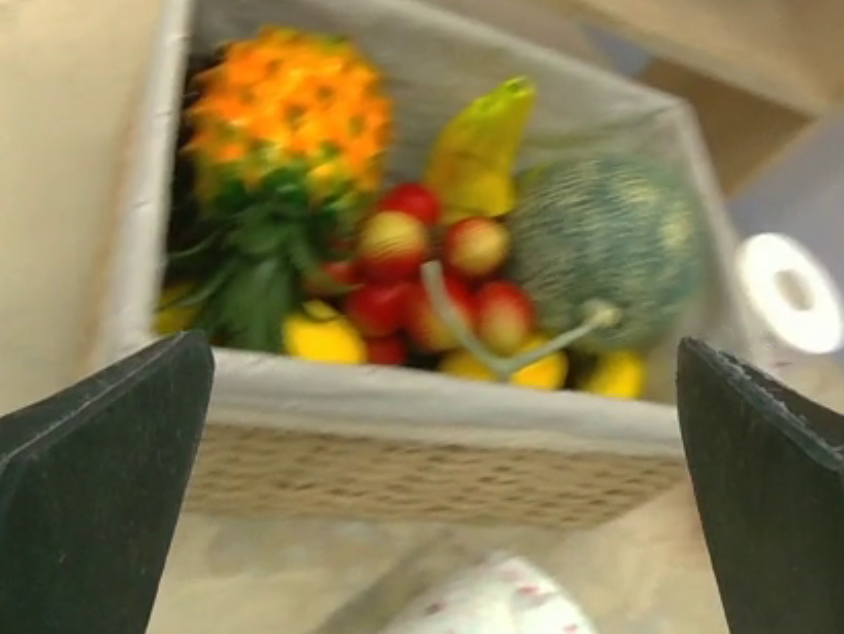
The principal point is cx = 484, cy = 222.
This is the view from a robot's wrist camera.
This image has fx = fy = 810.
Question: Could you work out the 3D offset from the gripper's fingertips to the pineapple? Three numbers please, in centimetres, along the camera axes: x right, y down, z forward.
Answer: (-8.1, -7.4, 22.0)

